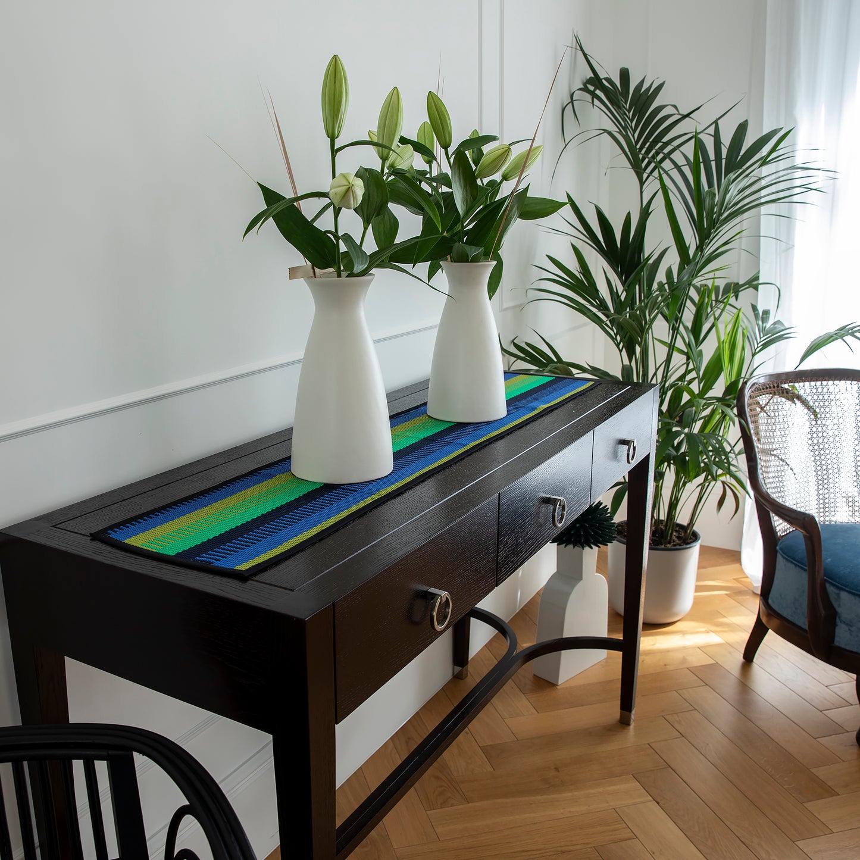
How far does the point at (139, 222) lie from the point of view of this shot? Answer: ~2.10 metres
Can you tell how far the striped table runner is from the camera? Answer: ~1.99 metres
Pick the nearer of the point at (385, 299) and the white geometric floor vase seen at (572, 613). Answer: The point at (385, 299)
